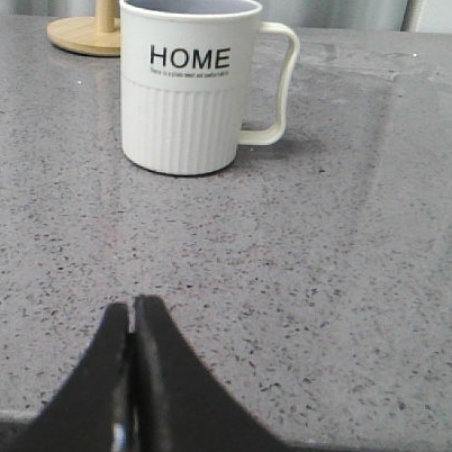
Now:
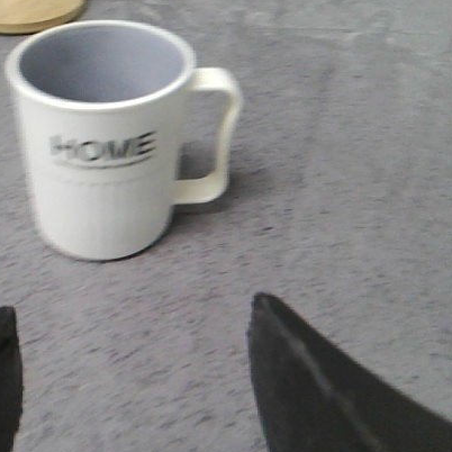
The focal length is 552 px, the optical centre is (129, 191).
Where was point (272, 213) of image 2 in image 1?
[326, 163]
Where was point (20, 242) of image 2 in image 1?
[109, 161]
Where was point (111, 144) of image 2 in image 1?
[196, 53]
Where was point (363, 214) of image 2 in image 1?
[407, 168]
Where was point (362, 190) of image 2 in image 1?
[406, 156]
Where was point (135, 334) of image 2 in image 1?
[206, 216]
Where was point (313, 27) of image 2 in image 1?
[360, 68]
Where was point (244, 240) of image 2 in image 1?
[300, 175]
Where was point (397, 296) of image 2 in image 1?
[438, 214]
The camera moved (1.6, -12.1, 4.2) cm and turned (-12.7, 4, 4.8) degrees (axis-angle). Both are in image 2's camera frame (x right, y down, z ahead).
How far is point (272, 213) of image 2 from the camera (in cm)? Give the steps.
Same point in image 1: (326, 163)
Lens distortion: small
With the camera's turn undone = (326, 163) rotated by (12.7, -4, -4.8) degrees = (282, 24)
Disparity in y = 24 - 213 = -189 px
Pixels from centre = 24 - 191 = -167 px
Depth = (focal length * move down - pixels from centre * move ahead) / disparity = (552 * (-12.1) - (-167) * 4.2) / (-189) = (-6679.2 - (-701.4)) / (-189) = -5977.8 / (-189) = 31.6 cm
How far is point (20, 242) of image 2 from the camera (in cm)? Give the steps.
Same point in image 1: (109, 161)
Lens distortion: small
With the camera's turn undone = (109, 161) rotated by (12.7, -4, -4.8) degrees = (61, 38)
Disparity in y = 38 - 242 = -204 px
Pixels from centre = 38 - 191 = -153 px
Depth = (focal length * move down - pixels from centre * move ahead) / disparity = (552 * (-12.1) - (-153) * 4.2) / (-204) = (-6679.2 - (-642.6)) / (-204) = -6036.6 / (-204) = 29.6 cm
